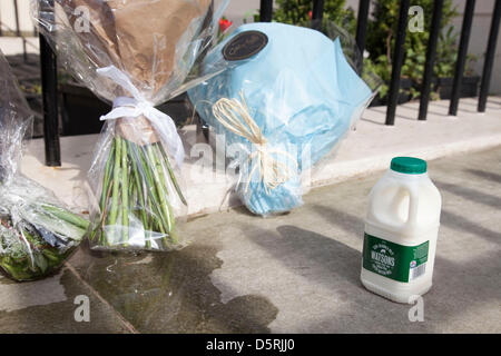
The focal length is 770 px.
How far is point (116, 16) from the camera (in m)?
0.87
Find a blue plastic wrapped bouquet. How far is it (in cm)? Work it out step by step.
Position in the image: (280, 106)
Edges: (262, 213), (291, 26)
Size in pixels = √((291 - 262)² + (213 - 26)²) = 189 px
True size ≈ 25.8 cm
Depth = focal length · true size / size in pixels = 770 · 25.8 / 189 = 105.1 cm
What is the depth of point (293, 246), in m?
0.99
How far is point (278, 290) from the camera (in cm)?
88.0
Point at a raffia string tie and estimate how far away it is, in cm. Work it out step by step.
Position in the image: (256, 137)
Edges: (223, 98), (281, 184)
Size in pixels = √((281 - 223)² + (184 - 98)²) = 104 px
True size ≈ 13.9 cm
Depth = focal length · true size / size in pixels = 770 · 13.9 / 104 = 102.9 cm
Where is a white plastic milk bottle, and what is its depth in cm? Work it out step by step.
Position in the image: (401, 231)
Edges: (394, 300), (410, 157)
Size in pixels = √((410 - 394)² + (300 - 157)²) = 144 px
True size ≈ 15.9 cm
Depth = focal length · true size / size in pixels = 770 · 15.9 / 144 = 85.0 cm
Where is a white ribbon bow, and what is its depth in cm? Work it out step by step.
Position in the image: (143, 110)
Edges: (99, 68), (184, 154)
Size in pixels = √((184 - 99)² + (154 - 68)²) = 121 px
True size ≈ 14.5 cm
Depth = focal length · true size / size in pixels = 770 · 14.5 / 121 = 92.3 cm
